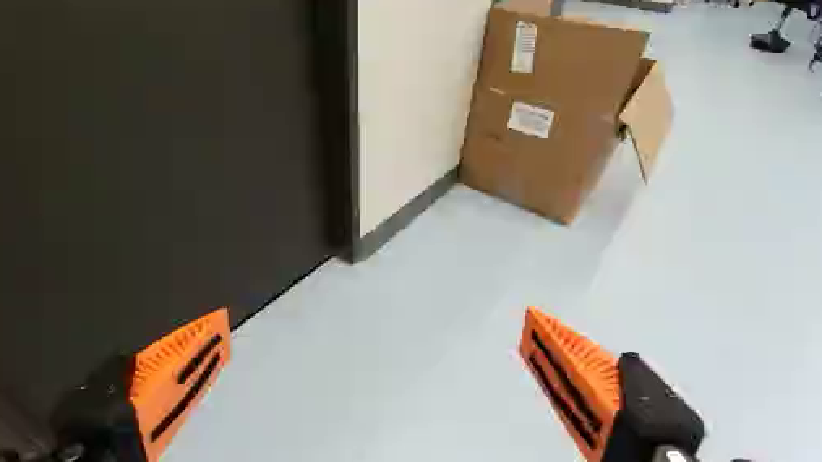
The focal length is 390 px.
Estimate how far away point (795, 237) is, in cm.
145.1
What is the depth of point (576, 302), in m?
1.189
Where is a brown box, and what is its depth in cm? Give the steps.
Pixel: (558, 109)
Edges: (522, 207), (598, 21)
Apparent span = sqrt((598 - 522)**2 + (207 - 21)**2) = 201 px
Real span ~ 68.3 cm
Distance = focal length * real span / apparent span = 390 * 68.3 / 201 = 132.5 cm
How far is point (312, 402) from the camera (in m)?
0.922
